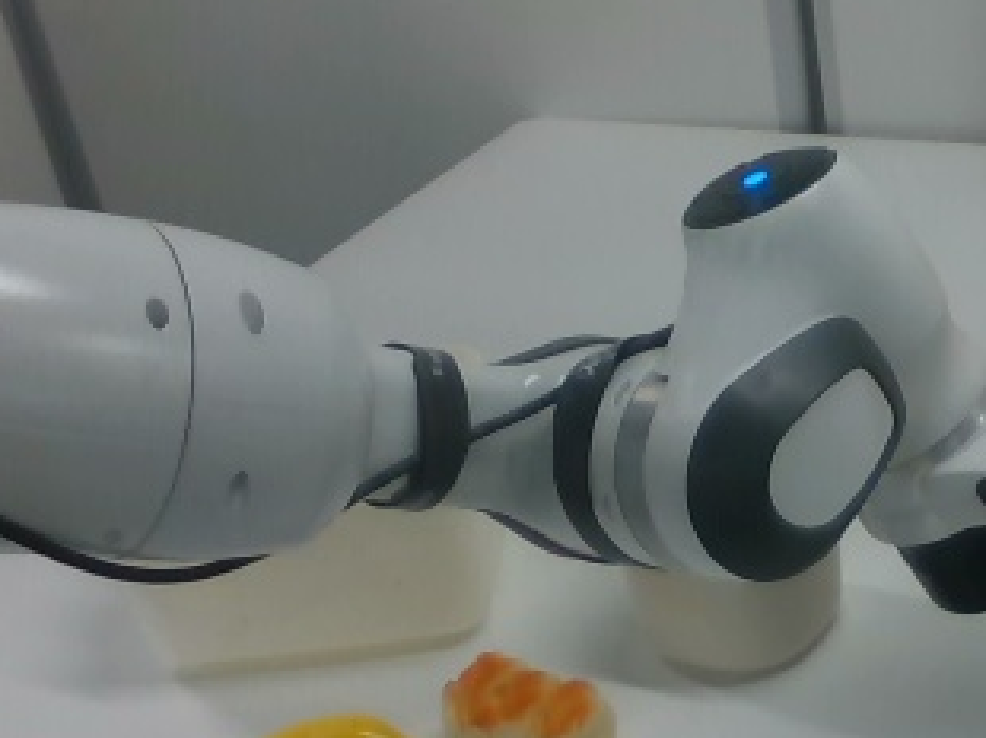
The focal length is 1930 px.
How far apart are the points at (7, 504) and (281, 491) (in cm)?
8.2
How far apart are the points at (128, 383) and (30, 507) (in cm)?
4.7
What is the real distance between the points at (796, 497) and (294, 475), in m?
0.216
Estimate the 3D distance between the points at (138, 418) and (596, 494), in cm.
24.5
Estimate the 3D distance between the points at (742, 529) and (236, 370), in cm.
22.7
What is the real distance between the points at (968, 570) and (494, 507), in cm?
21.5
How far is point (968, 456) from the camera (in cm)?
82.2
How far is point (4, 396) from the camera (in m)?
0.549
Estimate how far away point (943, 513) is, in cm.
83.8
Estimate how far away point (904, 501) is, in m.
0.839
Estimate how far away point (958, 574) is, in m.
0.873
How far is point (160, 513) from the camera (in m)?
0.598
